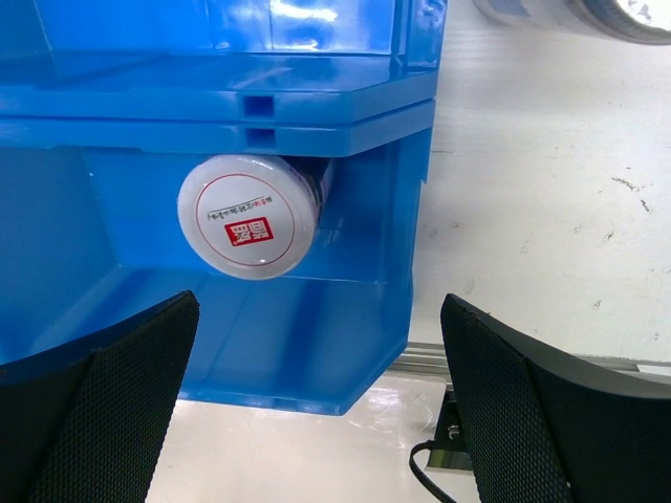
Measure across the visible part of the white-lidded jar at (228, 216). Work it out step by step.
Real size ≈ 6.2 cm
Endpoints: (179, 214), (318, 220)
Size in the image = √((318 - 179)² + (220 - 214)²) = 139 px
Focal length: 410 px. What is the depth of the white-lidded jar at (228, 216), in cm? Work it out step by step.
Distance from the camera = focal length · real size / size in the image = 410 · 6.2 / 139 = 18.3 cm
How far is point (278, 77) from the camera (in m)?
0.166
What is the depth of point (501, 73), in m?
0.226
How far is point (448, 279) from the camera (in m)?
0.298
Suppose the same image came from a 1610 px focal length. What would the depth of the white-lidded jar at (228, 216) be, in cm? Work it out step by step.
Distance from the camera = focal length · real size / size in the image = 1610 · 6.2 / 139 = 71.8 cm
